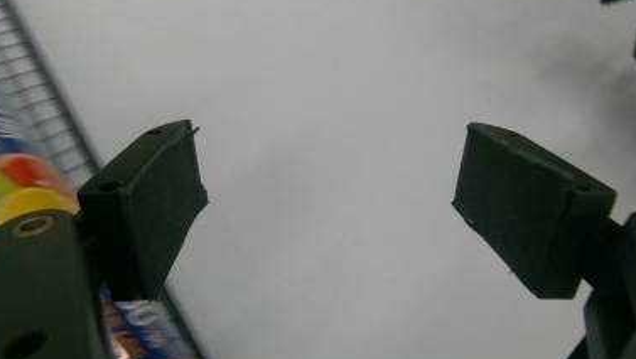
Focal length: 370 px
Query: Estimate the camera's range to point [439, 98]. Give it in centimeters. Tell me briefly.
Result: 30.5 cm.
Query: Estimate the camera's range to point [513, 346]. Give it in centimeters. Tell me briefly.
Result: 22.0 cm.
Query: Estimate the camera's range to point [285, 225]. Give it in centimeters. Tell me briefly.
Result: 22.1 cm.
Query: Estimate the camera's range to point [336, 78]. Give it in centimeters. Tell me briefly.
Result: 28.9 cm.
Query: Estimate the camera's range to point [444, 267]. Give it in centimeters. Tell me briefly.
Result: 23.4 cm.
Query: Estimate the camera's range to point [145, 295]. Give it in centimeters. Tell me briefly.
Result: 8.0 cm.
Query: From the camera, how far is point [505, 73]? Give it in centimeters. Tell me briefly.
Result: Estimated at 34.2 cm.
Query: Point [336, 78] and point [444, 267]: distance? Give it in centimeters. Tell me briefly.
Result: roughly 16.0 cm
